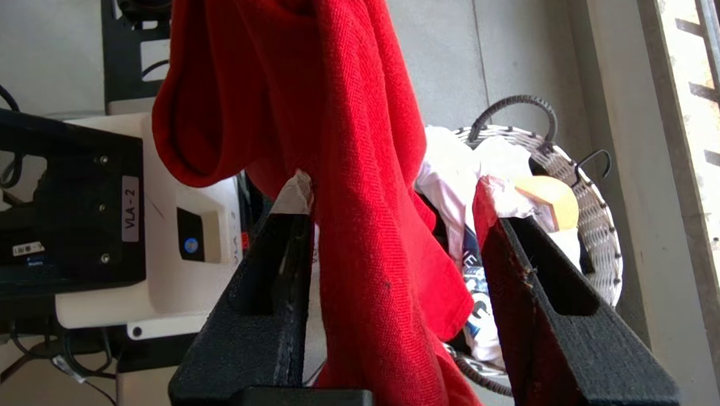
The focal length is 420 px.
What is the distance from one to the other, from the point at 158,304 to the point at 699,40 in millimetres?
948

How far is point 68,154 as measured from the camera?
24.5cm

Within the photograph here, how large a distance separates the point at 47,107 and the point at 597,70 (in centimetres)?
127.5

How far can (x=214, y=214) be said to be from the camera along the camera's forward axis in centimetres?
44.7

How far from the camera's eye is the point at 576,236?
61.6 centimetres

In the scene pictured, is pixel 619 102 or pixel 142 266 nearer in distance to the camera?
pixel 142 266

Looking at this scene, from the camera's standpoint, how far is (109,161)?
0.250 m

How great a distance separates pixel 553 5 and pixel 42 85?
4.165ft

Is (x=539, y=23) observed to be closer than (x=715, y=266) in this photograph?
No

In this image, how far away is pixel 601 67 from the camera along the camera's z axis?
916 mm

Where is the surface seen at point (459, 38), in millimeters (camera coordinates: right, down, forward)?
(242, -403, 1023)

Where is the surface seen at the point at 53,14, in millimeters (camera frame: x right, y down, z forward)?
(-762, -467, 1029)

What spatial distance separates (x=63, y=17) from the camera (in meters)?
1.028

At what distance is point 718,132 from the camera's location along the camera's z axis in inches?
27.82

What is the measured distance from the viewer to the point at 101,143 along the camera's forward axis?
0.246 meters

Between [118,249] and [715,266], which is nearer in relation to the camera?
[118,249]
